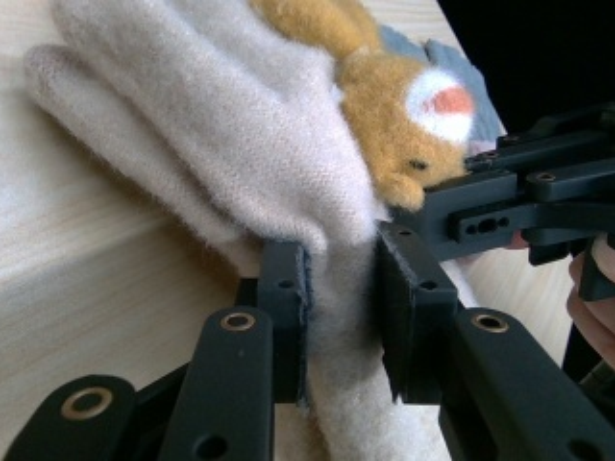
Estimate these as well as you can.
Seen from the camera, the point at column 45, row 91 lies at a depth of 9 cm.
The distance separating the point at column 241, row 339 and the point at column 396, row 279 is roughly 3 cm.
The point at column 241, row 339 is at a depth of 6 cm.
